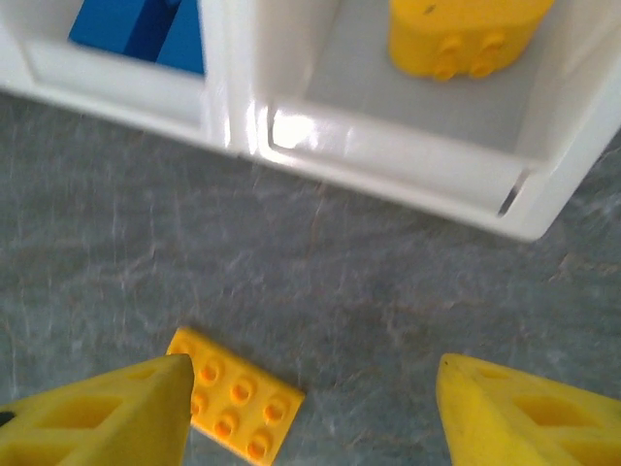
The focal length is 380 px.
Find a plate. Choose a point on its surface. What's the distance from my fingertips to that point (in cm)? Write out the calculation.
Where the fingertips would meet: pixel (315, 372), depth ≈ 9.3 cm
Plate: pixel (238, 403), depth ≈ 15.5 cm
Ahead = object depth − fingertip depth = 15.5 − 9.3 = 6.2 cm
Right of the fingertips ≈ -3.2 cm
Down from the fingertips ≈ 3.6 cm
Total distance = √(ahead² + right² + down²) = √(6.2² + (-3.2)² + 3.6²) = 7.9 cm
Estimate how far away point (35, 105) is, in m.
0.22
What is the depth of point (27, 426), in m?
0.06
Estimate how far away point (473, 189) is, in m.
0.13
